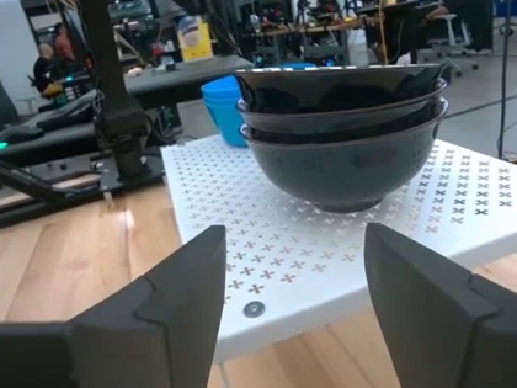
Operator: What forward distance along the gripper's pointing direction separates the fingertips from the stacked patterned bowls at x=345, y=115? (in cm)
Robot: 8 cm
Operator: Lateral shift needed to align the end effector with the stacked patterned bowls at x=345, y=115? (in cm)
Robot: 3 cm to the right
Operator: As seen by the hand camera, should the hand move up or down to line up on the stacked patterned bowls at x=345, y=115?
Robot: up
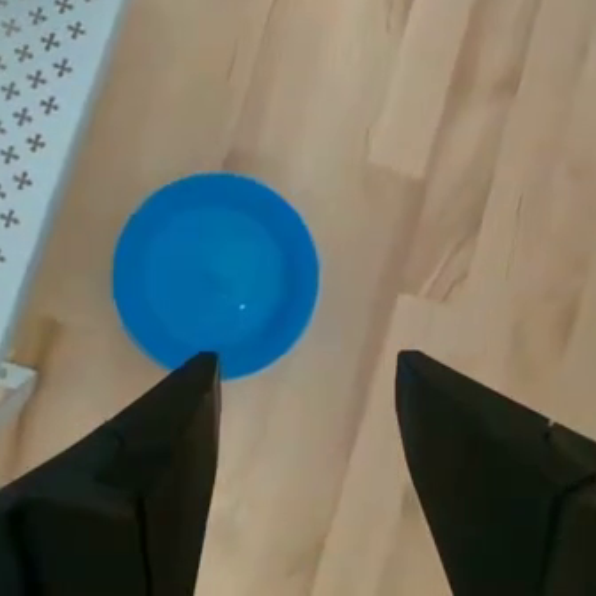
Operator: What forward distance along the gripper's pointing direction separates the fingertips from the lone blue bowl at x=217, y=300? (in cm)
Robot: 25 cm
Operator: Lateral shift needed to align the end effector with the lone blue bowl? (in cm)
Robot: 4 cm to the left
